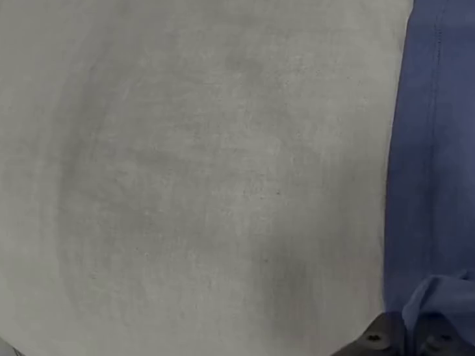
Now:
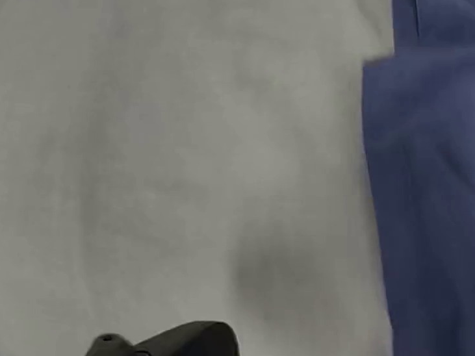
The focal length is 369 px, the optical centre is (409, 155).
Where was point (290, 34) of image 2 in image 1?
[287, 22]
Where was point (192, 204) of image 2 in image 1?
[169, 177]
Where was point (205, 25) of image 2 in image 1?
[206, 7]
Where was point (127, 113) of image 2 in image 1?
[120, 86]
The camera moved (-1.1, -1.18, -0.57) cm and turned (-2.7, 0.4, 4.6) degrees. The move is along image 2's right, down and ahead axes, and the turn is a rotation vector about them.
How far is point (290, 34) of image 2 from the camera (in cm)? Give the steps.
In image 1: (287, 22)
Lens distortion: too large to triangulate
Depth by eye: about 21.5 cm
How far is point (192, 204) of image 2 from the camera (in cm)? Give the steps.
In image 1: (169, 177)
Lens distortion: too large to triangulate
Depth by eye: about 17.1 cm
